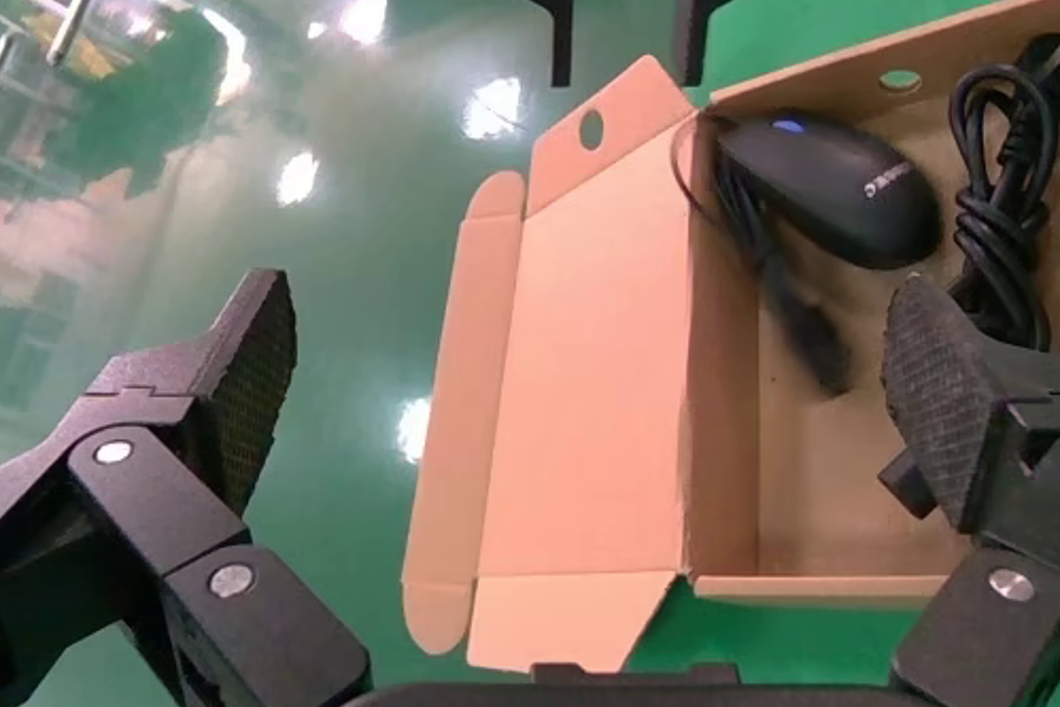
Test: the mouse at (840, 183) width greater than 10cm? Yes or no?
no
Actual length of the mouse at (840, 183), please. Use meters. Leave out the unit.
0.111
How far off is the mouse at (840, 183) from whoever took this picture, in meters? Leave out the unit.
0.408
